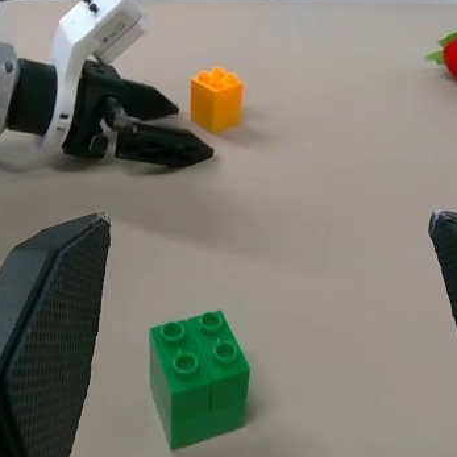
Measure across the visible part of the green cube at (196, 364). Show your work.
Real size ~ 4.6 cm
Edge pixels: (183, 320), (218, 436)
Apparent size = sqrt((218 - 183)**2 + (436 - 320)**2) = 121 px
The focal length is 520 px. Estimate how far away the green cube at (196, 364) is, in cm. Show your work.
Depth = focal length * real size / apparent size = 520 * 4.6 / 121 = 19.8 cm
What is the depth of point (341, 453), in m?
0.196
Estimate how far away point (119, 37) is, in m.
0.326
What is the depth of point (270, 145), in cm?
39.7
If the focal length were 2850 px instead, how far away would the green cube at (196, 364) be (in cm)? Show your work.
Depth = focal length * real size / apparent size = 2850 * 4.6 / 121 = 108.3 cm
